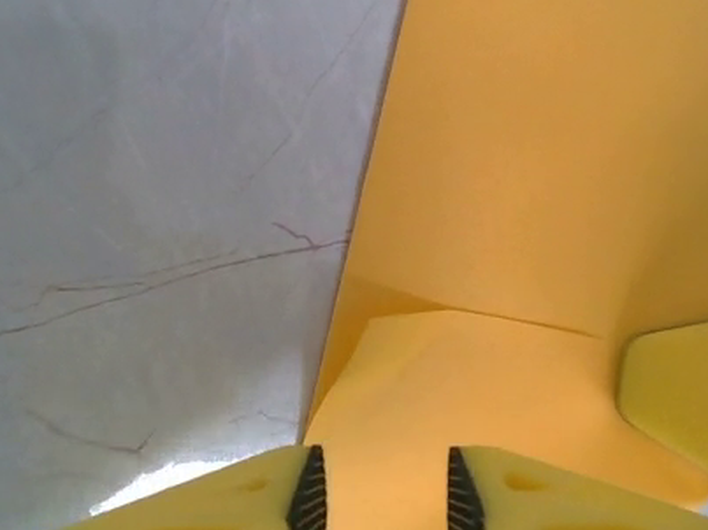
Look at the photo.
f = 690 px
Roughly how far is the spot at pixel <43, 76> from the spot at pixel <691, 114> in the actual scene?
(A) 24.0 centimetres
(B) 94.1 centimetres
(C) 47.5 centimetres
(D) 12.1 centimetres
-> D
Which is further off, the spot at pixel <691, 114> or the spot at pixel <408, 164>?
(A) the spot at pixel <408, 164>
(B) the spot at pixel <691, 114>
-> B
Length of the straight line joining the spot at pixel <329, 111> and the spot at pixel <120, 109>? Use centimetres.
-> 3.0 centimetres.
Measure the straight-line distance from the spot at pixel <408, 164> to the spot at pixel <515, 513>.
(A) 9.3 centimetres
(B) 6.0 centimetres
-> B
Assess if the spot at pixel <324, 327> is at a larger distance from the camera than the spot at pixel <43, 76>.
(A) Yes
(B) No
-> A
the camera and the spot at pixel <120, 109> more than 3.8 centimetres apart?
(A) Yes
(B) No
-> A
